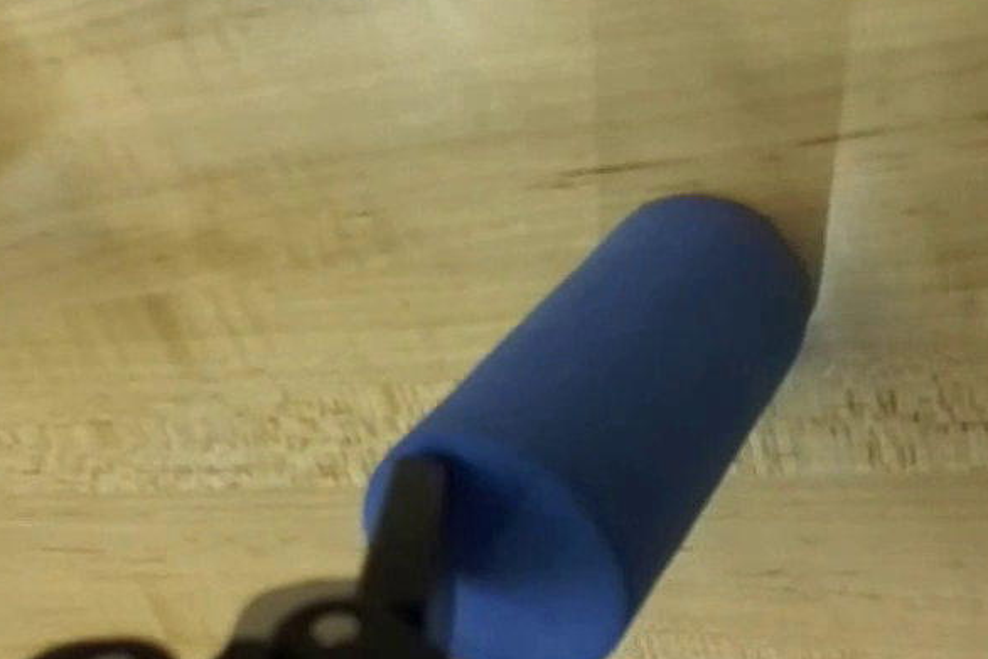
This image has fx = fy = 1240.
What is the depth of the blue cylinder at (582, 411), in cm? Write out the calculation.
Actual span ~ 3.5 cm
Opposite edges: (508, 336), (693, 522)
Span in pixels = sqrt((693 - 508)**2 + (522 - 336)**2) = 262 px
Distance from the camera = focal length * actual span / span in pixels = 1240 * 3.5 / 262 = 16.6 cm
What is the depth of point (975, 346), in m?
0.198
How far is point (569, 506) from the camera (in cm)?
14.4
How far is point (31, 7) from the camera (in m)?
0.223
